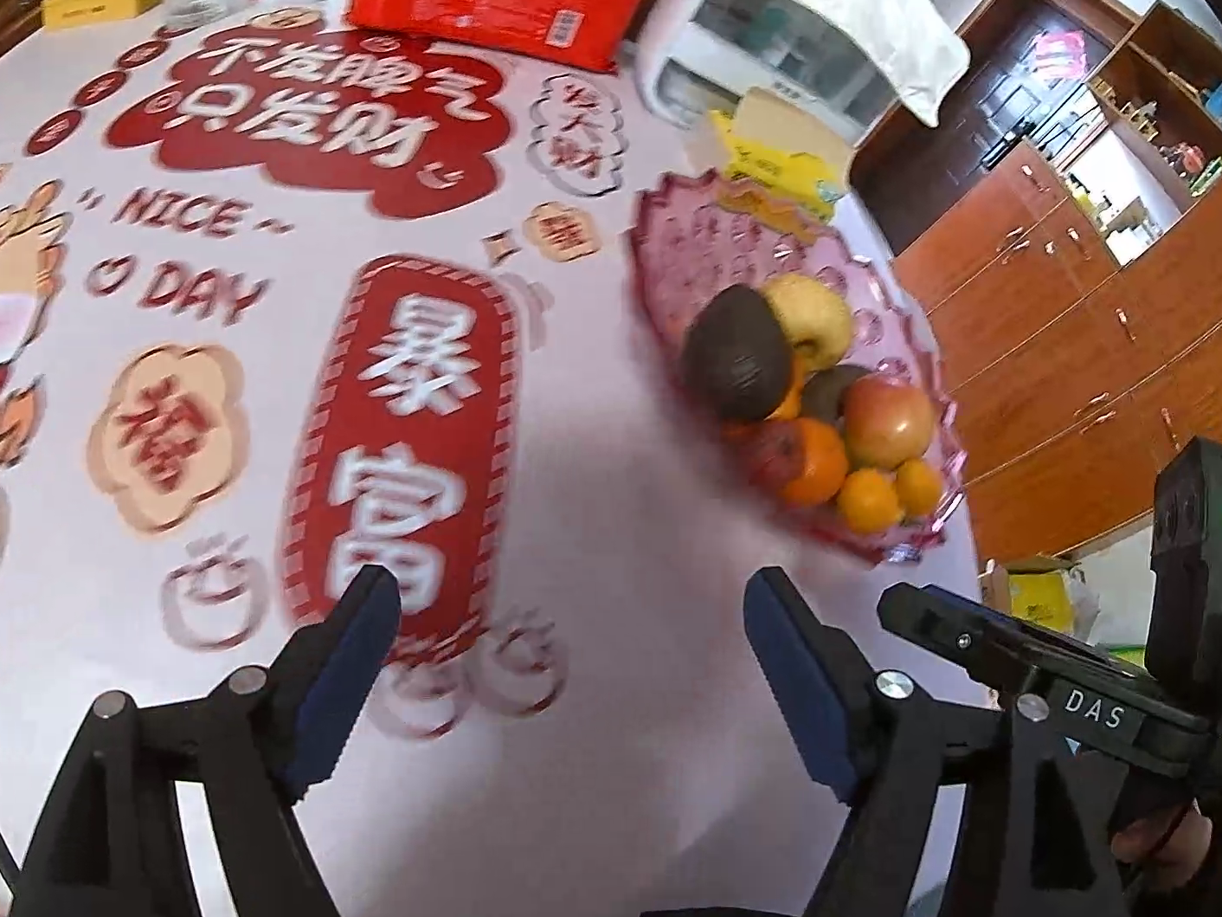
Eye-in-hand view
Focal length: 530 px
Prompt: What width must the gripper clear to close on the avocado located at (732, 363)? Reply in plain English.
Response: Somewhere near 5.9 centimeters.

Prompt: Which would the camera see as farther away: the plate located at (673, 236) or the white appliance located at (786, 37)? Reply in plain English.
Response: It would be the white appliance.

